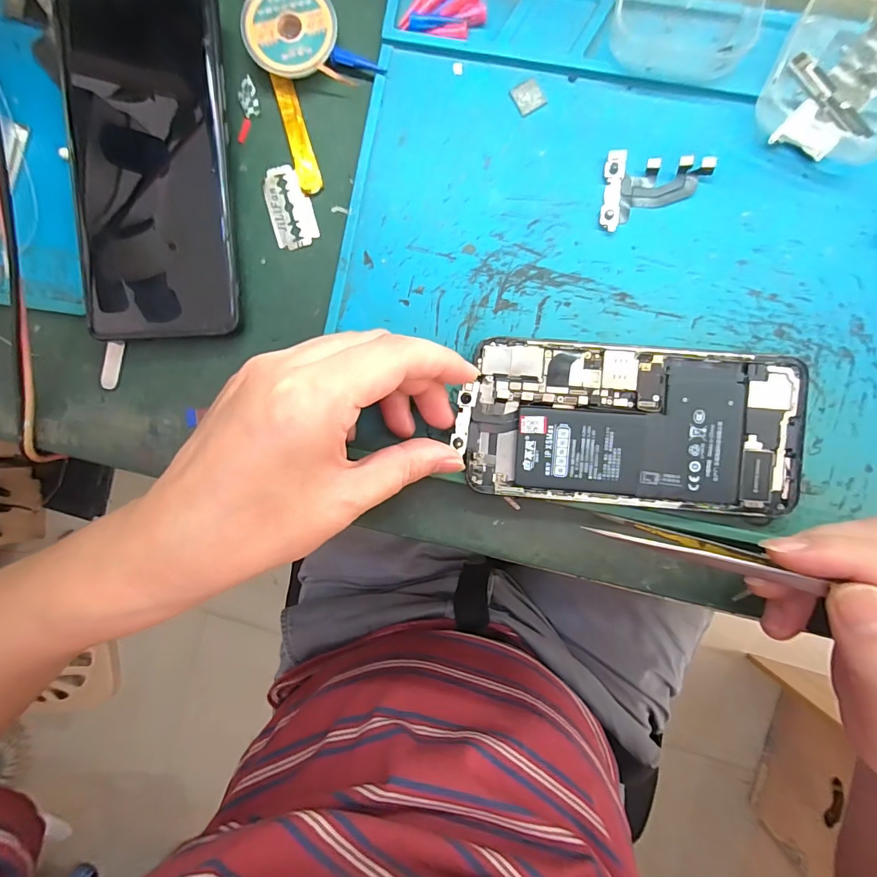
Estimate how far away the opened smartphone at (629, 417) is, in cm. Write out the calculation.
Opposite edges: (456, 417), (804, 441)
Real span across the view ≈ 16.7 cm
Span in pixels = √((804 − 456)² + (441 − 417)²) = 349 px
Focal length ≈ 430 px
Depth = focal length × real span / span in pixels = 430 × 16.7 / 349 = 20.6 cm
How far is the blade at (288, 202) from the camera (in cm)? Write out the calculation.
Opposite edges: (278, 166), (301, 249)
Real span across the view ≈ 4.4 cm
Span in pixels = √((301 − 278)² + (249 − 166)²) = 86 px
Depth = focal length × real span / span in pixels = 430 × 4.4 / 86 = 22.0 cm
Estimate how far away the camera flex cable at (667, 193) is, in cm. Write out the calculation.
Opposite edges: (602, 171), (714, 171)
Real span across the view ≈ 5.4 cm
Span in pixels = 714 − 602 = 112 px
Depth = focal length × real span / span in pixels = 430 × 5.4 / 112 = 20.7 cm
